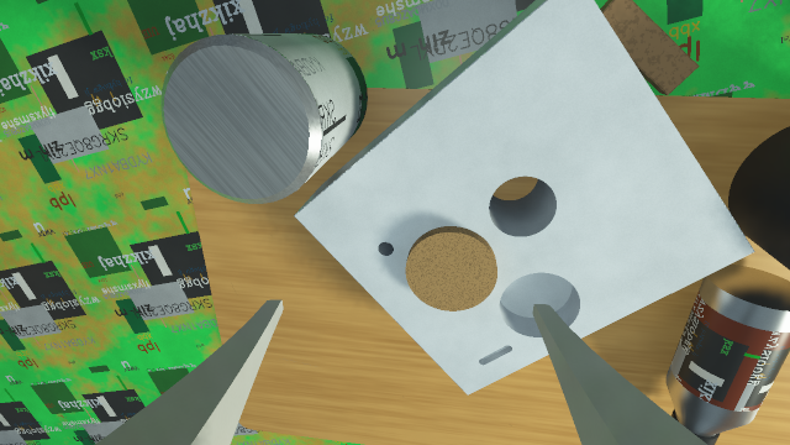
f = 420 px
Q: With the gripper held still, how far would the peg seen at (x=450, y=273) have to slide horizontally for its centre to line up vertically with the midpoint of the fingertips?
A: approximately 41 mm
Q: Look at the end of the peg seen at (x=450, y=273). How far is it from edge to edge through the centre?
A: approximately 54 mm
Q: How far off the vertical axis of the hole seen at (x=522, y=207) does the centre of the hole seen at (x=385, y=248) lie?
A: approximately 83 mm
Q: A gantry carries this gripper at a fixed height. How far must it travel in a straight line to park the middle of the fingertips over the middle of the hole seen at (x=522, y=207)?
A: approximately 54 mm
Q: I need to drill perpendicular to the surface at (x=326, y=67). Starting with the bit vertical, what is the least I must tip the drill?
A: approximately 90 deg
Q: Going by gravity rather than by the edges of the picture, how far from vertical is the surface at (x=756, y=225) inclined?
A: approximately 2 deg
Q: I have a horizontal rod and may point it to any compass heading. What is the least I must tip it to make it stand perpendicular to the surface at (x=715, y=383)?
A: approximately 54 deg
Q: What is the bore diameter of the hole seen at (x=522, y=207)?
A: approximately 36 mm
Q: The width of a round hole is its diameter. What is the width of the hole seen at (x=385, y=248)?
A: approximately 10 mm
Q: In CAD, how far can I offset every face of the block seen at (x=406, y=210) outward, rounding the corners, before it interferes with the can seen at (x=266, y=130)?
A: approximately 11 mm
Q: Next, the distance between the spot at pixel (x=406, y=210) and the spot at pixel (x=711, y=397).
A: approximately 239 mm
